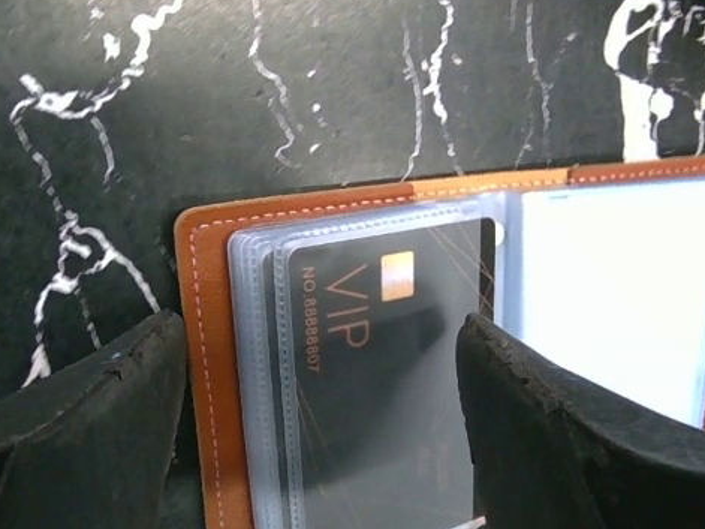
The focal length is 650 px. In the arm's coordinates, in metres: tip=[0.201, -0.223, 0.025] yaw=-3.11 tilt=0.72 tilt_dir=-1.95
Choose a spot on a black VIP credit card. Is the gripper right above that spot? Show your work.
Black VIP credit card: pixel (385, 294)
Spot straight below the gripper: (317, 325)
Offset right in the picture ≈ 0.016 m
Offset up in the picture ≈ 0.006 m
Picture right, in the arm's axes = (cos(yaw), sin(yaw)) = (cos(-3.11), sin(-3.11)) = (-1.000, -0.032)
Picture up, in the arm's axes = (-sin(yaw), cos(yaw)) = (0.032, -1.000)
Move = offset right × picture right + offset up × picture up = 0.016 × (-1.000, -0.032) + 0.006 × (0.032, -1.000) = (-0.016, -0.007) m
New position = tip + move = (0.201, -0.223) + (-0.016, -0.007) = (0.185, -0.230) m
Length of the move = √((-0.016)² + (-0.007)²) = 0.017 m
Lined up (within 0.02 m)? 0.017 < 0.02, so yes
